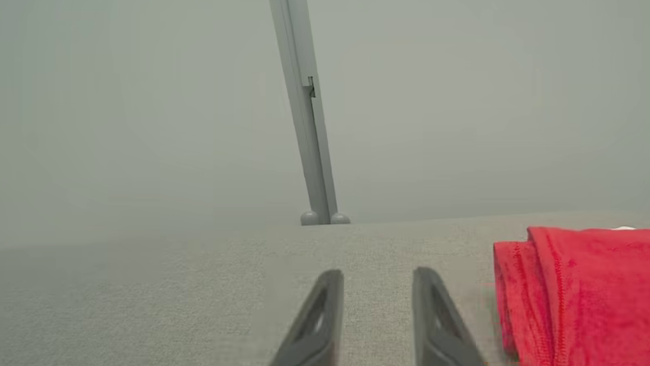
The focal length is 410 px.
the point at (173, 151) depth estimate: 86.0 cm
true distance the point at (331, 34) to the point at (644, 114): 54.4 cm
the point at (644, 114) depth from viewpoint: 64.5 cm
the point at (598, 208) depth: 71.3 cm
